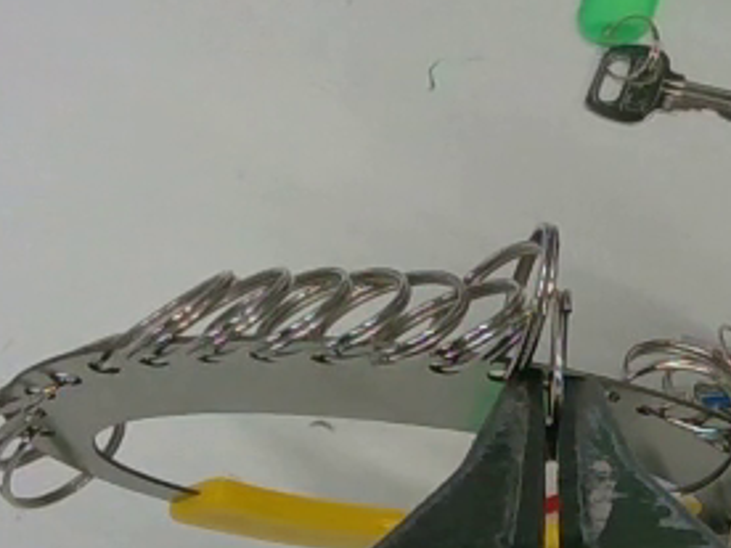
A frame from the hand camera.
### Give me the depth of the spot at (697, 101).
26.5 cm.

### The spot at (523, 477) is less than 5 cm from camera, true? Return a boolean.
False

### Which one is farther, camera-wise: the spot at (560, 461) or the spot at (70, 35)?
The spot at (70, 35).

